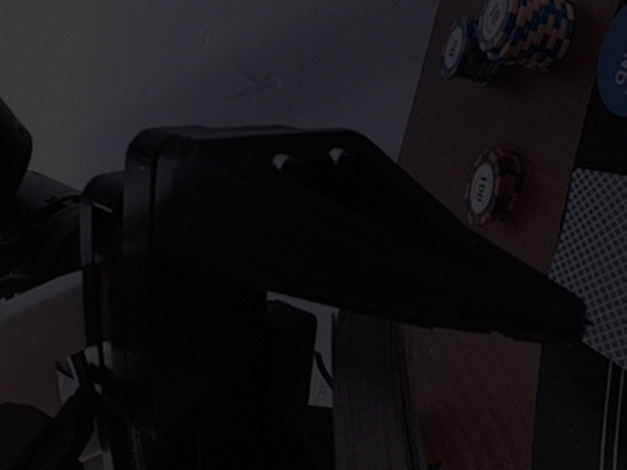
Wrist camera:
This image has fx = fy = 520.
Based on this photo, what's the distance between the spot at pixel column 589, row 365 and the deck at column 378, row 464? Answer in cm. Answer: 12.3
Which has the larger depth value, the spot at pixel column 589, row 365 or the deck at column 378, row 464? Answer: spot at pixel column 589, row 365
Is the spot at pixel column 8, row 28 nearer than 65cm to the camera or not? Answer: Yep.
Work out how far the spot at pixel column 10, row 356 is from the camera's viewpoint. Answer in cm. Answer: 9.5
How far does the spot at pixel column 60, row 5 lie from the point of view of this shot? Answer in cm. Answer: 47.7
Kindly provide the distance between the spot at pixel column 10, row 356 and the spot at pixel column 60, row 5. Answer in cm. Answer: 50.9
